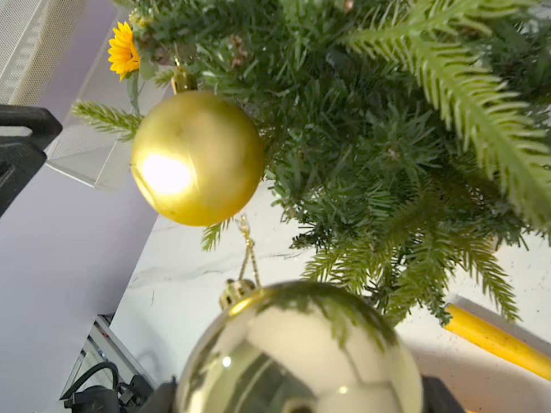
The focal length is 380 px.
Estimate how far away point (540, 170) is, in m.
0.101
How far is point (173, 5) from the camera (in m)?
0.178
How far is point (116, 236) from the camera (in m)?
0.812
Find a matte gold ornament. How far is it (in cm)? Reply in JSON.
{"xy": [197, 157], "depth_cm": 15.5}
